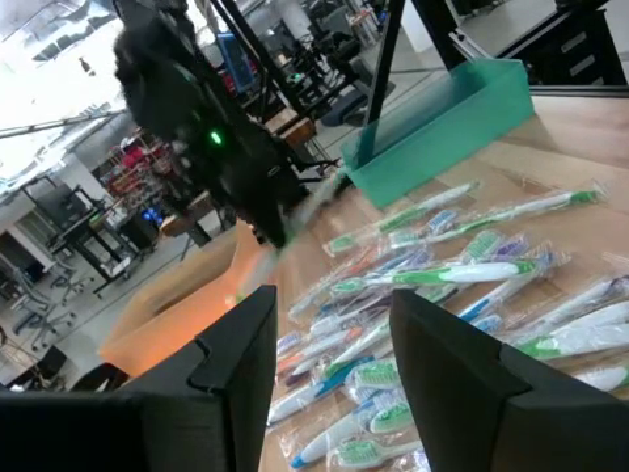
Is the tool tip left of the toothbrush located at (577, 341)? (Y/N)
Y

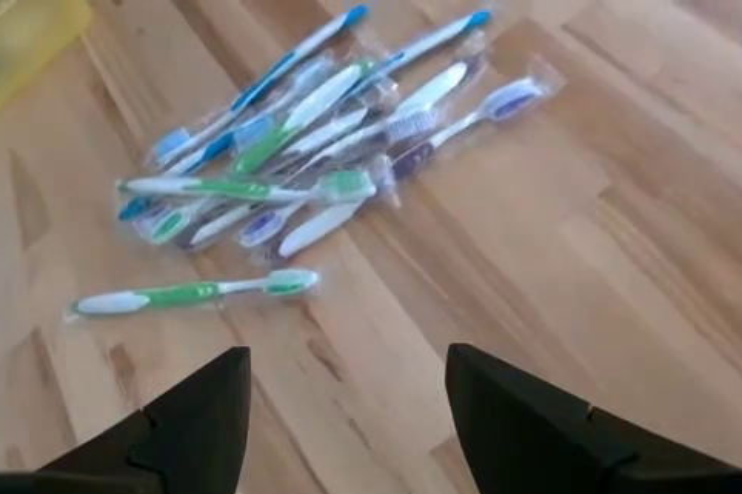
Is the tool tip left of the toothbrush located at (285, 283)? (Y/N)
N

